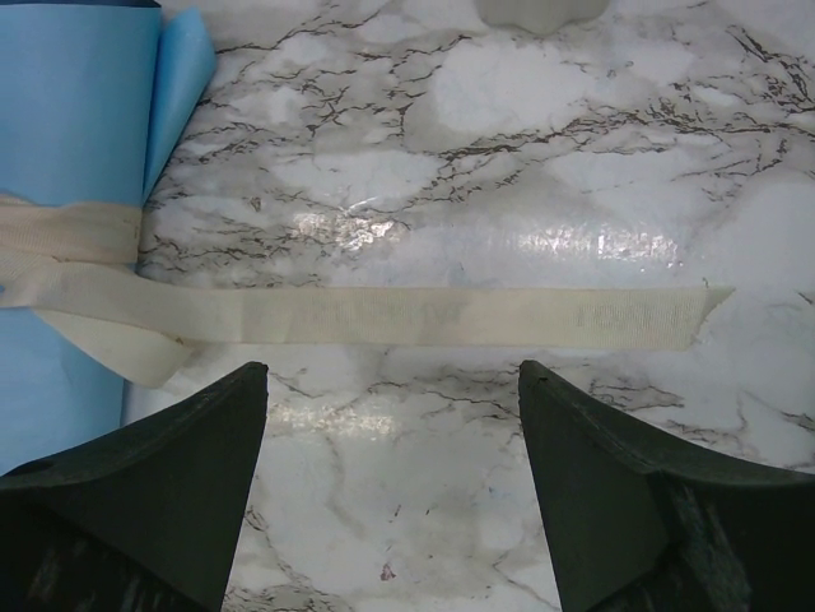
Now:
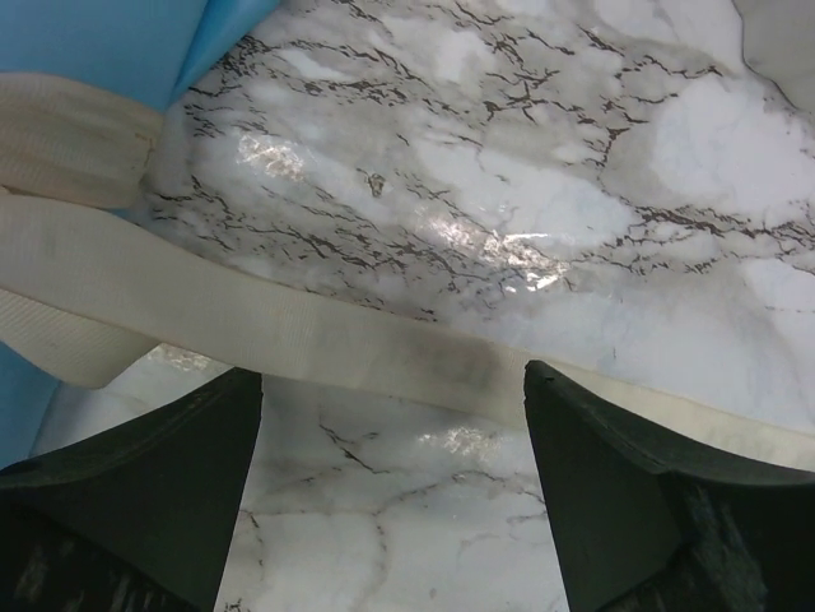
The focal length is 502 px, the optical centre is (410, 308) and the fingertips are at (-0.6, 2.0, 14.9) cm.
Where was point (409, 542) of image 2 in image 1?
[353, 446]
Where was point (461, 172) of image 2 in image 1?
[306, 176]
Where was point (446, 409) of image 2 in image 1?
[349, 343]
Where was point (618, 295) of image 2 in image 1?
[447, 222]
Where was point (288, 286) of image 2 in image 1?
[221, 286]
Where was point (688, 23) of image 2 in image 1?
[430, 15]
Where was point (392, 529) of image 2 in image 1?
[338, 439]
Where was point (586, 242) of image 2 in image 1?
[408, 192]
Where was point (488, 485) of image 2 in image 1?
[397, 391]
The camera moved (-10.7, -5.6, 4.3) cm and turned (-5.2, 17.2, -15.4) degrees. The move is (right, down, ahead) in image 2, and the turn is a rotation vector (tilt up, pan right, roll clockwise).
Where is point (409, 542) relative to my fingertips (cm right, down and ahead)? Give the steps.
In image 1: (353, 446)
Lens distortion: small
With the camera's turn undone = (353, 446) rotated by (5.2, -17.2, 15.4) degrees = (162, 366)
Shift in x = 162 - 409 = -247 px
Pixels from centre = 162 - 410 = -248 px
Depth = (focal length * move right - pixels from centre * move ahead) / shift = (502 * (-10.7) - (-248) * 4.3) / (-247) = (-5371.4 - (-1066.4)) / (-247) = -4305 / (-247) = 17.4 cm
Right of the camera = (x - centre x) * depth / focal length = (409 - 410) * 17.4 / 502 = 0.0 cm
Down from the camera = (y - centre y) * depth / focal length = (542 - 308) * 17.4 / 502 = 8.1 cm
Offset = (right, down, depth) - fingertips = (0.0, 8.1, 17.4) - (-0.6, 2.0, 14.9) = (0.6, 6.1, 2.5) cm
Between the fingers? no
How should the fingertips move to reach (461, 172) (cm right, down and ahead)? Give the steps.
In image 1: (306, 176)
Lens distortion: small
With the camera's turn undone = (306, 176) rotated by (5.2, -17.2, 15.4) degrees = (182, 61)
Shift in x = 182 - 461 = -279 px
Pixels from centre = 182 - 410 = -228 px
Depth = (focal length * move right - pixels from centre * move ahead) / shift = (502 * (-10.7) - (-228) * 4.3) / (-279) = (-5371.4 - (-980.4)) / (-279) = -4391 / (-279) = 15.7 cm
Right of the camera = (x - centre x) * depth / focal length = (461 - 410) * 15.7 / 502 = 1.6 cm
Down from the camera = (y - centre y) * depth / focal length = (172 - 308) * 15.7 / 502 = -4.3 cm
Offset = (right, down, depth) - fingertips = (1.6, -4.3, 15.7) - (-0.6, 2.0, 14.9) = (2.2, -6.3, 0.8) cm
Between the fingers? no
